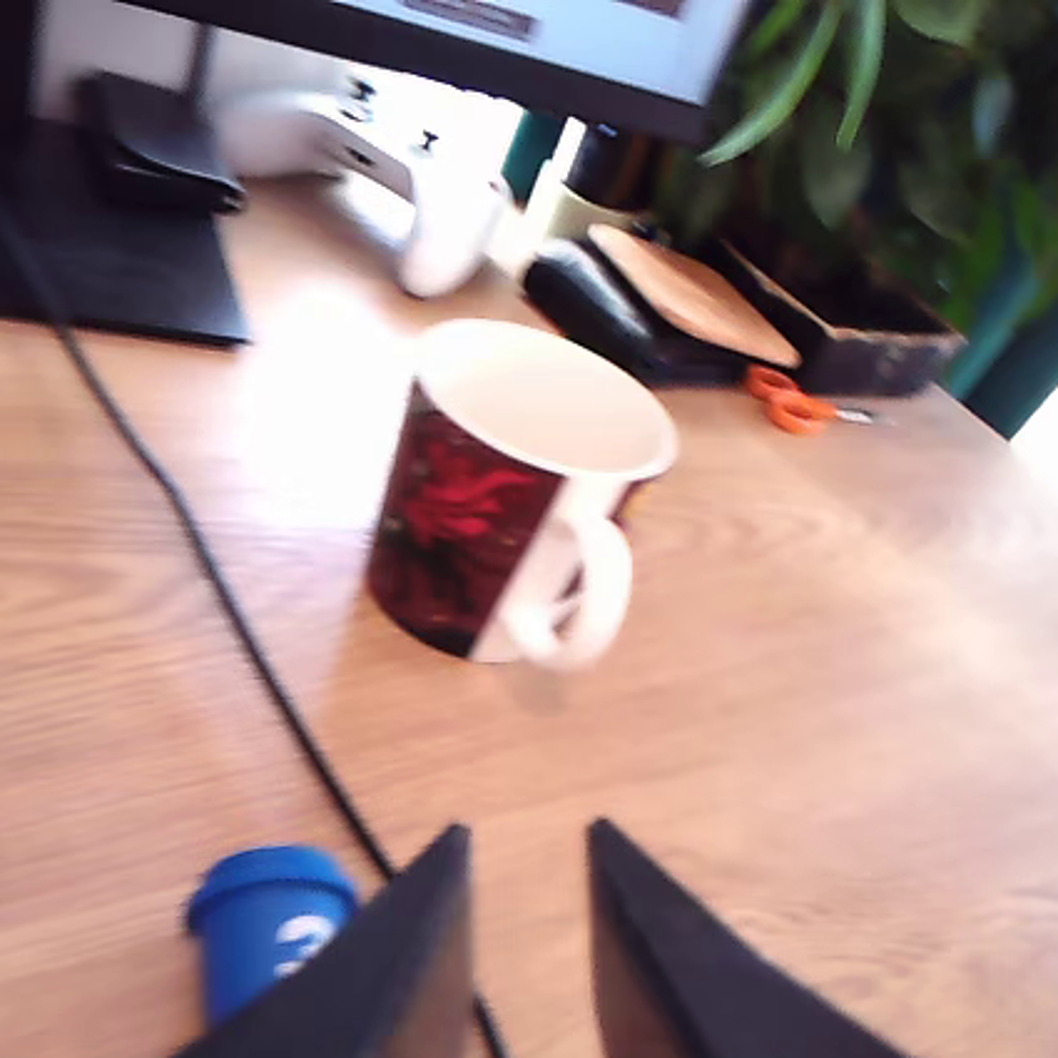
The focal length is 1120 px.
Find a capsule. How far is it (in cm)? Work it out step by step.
Position in the image: (270, 924)
Endpoints: (202, 954), (334, 861)
Size in pixels = √((334 − 202)² + (954 − 861)²) = 161 px
True size ≈ 3.2 cm
Distance from the camera = focal length × true size / size in pixels = 1120 × 3.2 / 161 = 22.3 cm
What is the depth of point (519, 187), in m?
0.693
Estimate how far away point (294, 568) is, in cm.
36.5
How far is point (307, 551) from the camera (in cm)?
37.4
